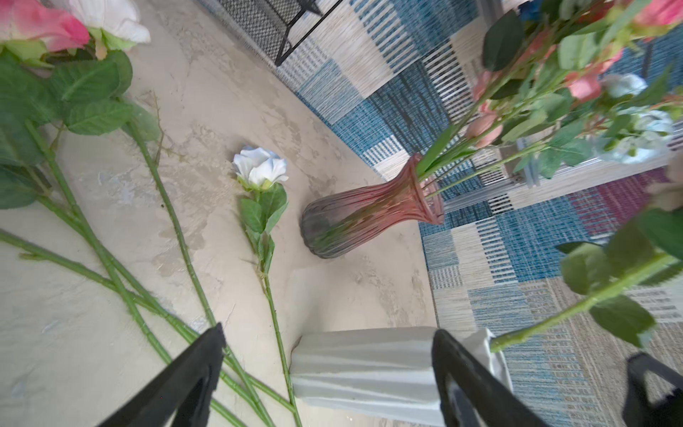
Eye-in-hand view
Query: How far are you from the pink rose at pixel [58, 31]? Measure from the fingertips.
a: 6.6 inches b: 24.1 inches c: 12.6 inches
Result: c: 12.6 inches
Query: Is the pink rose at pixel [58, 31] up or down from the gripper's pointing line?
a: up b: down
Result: a: up
